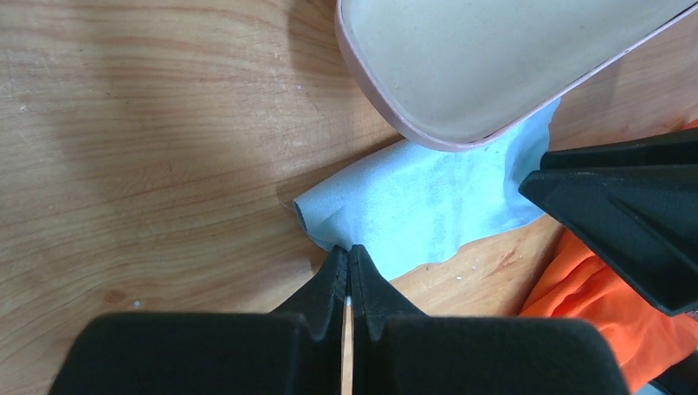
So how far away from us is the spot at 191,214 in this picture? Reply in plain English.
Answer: Approximately 115mm.
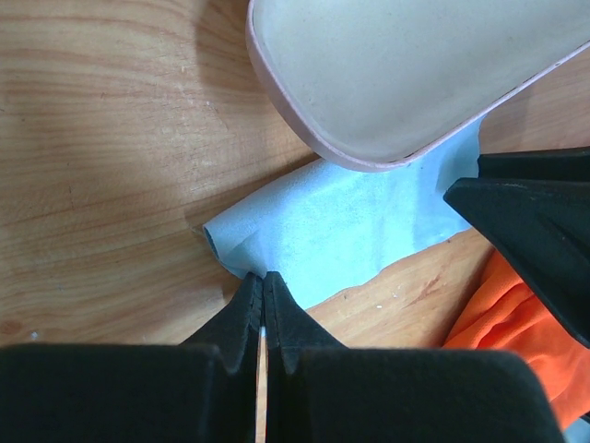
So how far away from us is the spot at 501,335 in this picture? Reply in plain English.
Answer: Approximately 237mm.
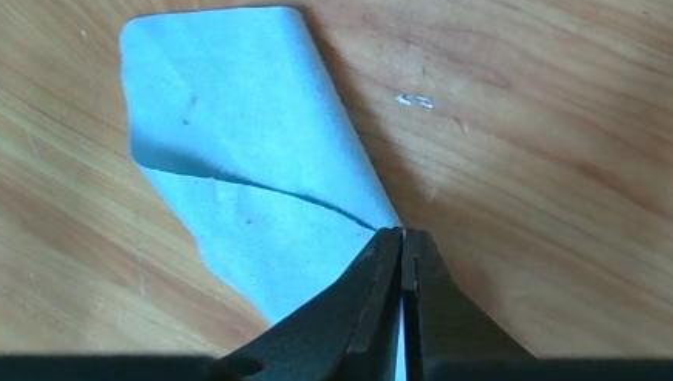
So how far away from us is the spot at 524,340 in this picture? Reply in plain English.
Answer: Approximately 158mm.
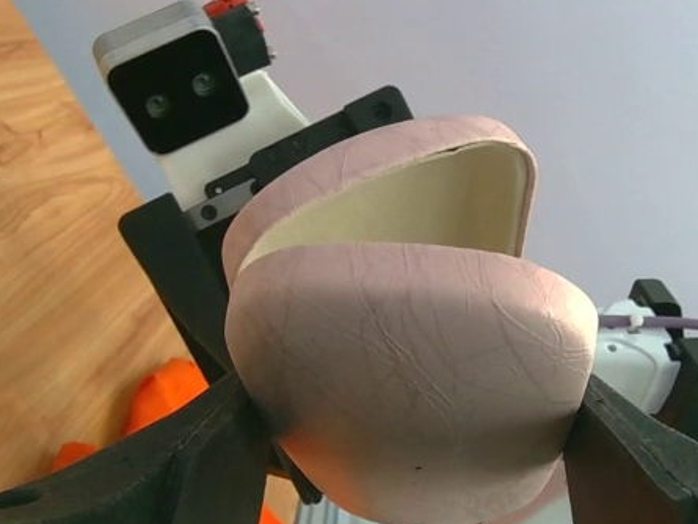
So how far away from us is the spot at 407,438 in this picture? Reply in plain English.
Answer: Approximately 105mm.
